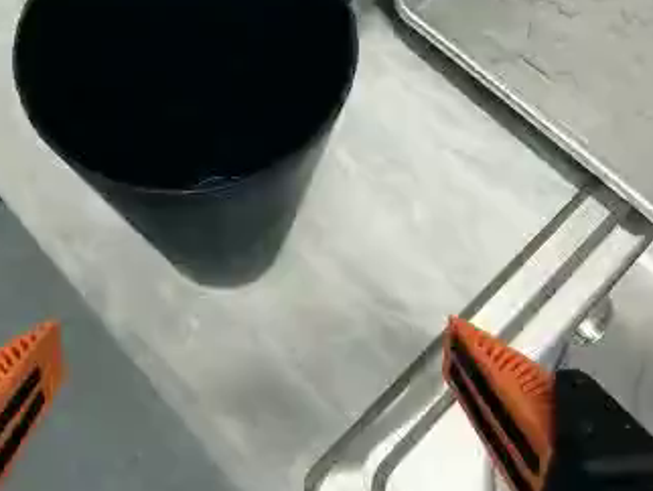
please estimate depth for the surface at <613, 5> 341 millimetres.
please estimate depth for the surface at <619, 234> 301 millimetres.
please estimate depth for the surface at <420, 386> 272 millimetres.
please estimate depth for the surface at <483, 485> 263 millimetres.
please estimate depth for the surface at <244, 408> 249 millimetres.
